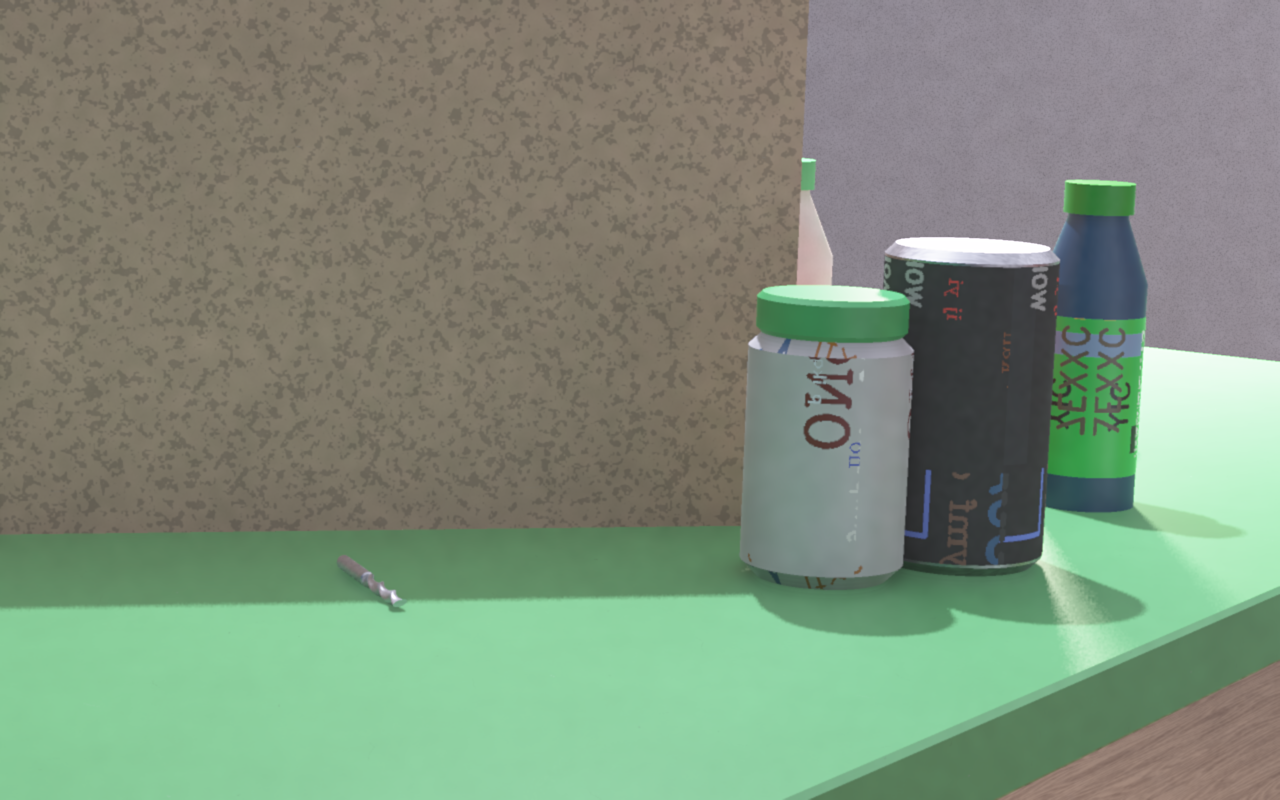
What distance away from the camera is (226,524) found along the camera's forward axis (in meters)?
0.988

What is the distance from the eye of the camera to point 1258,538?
104.8 centimetres

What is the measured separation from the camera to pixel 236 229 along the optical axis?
3.188 feet

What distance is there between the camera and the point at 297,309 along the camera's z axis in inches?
38.65

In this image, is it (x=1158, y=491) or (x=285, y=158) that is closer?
(x=285, y=158)

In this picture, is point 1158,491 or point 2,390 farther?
point 1158,491

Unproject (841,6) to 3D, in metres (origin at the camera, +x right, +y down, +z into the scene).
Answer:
(0.457, -0.892, 5.777)

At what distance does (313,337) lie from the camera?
985 mm

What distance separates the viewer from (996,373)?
0.941m

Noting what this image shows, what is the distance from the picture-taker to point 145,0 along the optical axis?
95.1 centimetres

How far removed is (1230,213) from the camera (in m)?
4.930

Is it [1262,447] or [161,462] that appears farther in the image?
[1262,447]

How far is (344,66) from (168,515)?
0.185 meters

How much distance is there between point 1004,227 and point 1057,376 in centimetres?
438.0

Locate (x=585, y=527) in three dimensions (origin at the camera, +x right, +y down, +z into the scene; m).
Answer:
(-0.022, 0.051, 1.021)

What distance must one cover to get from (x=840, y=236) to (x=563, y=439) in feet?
15.931

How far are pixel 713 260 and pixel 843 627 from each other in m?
0.203
